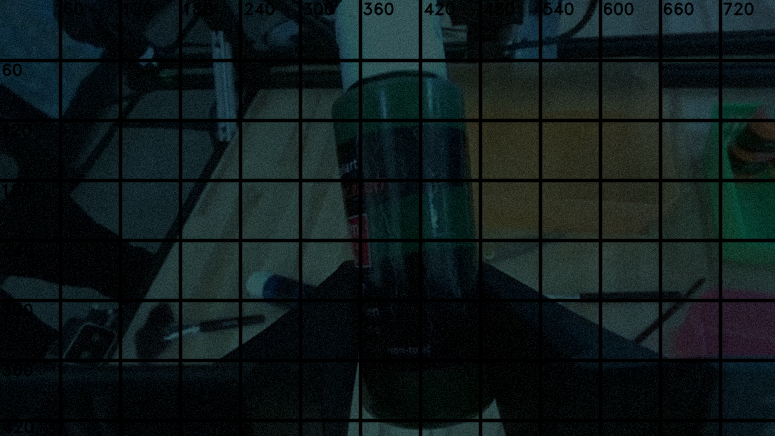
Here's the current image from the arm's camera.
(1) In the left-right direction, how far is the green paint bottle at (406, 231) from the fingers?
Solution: 0.6 cm left
